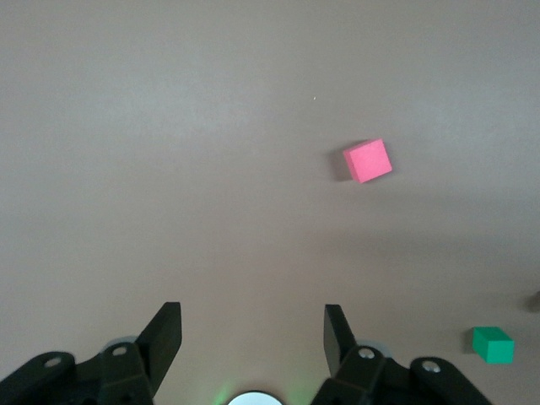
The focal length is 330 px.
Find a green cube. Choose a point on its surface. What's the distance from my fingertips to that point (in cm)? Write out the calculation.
Where the fingertips would meet: at (252, 329), depth ≈ 16.4 cm
Green cube: at (492, 343), depth ≈ 63.4 cm
Ahead = object depth - fingertip depth = 63.4 - 16.4 = 47.0 cm
Right of the fingertips ≈ 44.0 cm
Down from the fingertips ≈ 20.7 cm
Total distance = sqrt(ahead^2 + right^2 + down^2) = sqrt(47.0^2 + 44.0^2 + 20.7^2) = 67.6 cm
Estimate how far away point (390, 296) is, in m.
0.674
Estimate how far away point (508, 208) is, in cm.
63.3
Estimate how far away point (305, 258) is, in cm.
66.5
